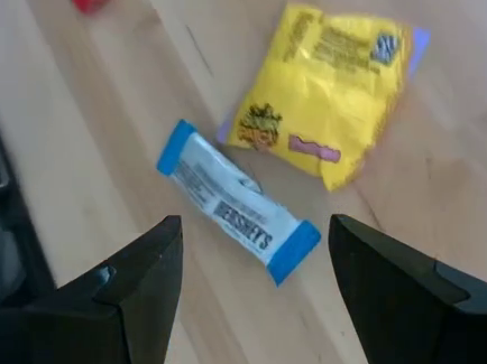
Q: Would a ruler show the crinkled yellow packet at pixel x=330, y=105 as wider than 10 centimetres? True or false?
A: False
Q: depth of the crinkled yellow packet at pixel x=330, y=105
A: That's 14.6 centimetres.
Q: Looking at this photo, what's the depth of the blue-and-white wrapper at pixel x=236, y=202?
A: Its depth is about 17.2 centimetres.
